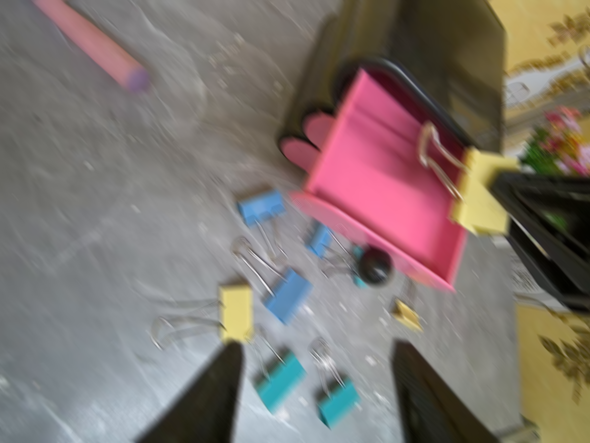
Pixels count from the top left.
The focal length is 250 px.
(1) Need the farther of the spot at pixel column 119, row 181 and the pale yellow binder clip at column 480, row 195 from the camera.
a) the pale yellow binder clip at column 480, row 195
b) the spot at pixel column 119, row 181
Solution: b
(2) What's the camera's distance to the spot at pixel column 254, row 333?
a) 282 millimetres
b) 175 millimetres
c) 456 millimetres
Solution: a
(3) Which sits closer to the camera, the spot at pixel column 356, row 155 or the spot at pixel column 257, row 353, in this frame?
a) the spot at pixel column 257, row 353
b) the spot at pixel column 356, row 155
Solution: b
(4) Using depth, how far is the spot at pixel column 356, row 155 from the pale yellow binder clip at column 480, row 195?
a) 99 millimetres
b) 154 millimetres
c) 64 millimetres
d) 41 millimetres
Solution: a
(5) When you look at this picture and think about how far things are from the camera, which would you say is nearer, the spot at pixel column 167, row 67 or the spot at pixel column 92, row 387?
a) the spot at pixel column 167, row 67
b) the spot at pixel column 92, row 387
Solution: b
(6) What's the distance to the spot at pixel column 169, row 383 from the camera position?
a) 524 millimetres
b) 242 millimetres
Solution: b
